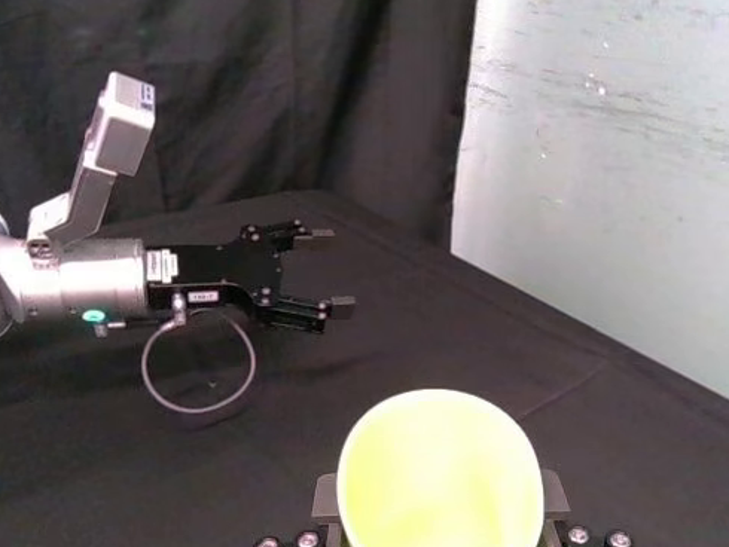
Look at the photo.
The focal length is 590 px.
> Depth check: which is nearer the camera, pixel (603, 191) or pixel (720, 298)?
pixel (720, 298)
> For my depth test, please say which of pixel (73, 8) and pixel (619, 361) is the farther object.
pixel (73, 8)
> Distance of pixel (430, 98) from the lens? Answer in centimetres.
90.8 cm
> nearer the camera? pixel (174, 275) or pixel (643, 335)
pixel (174, 275)
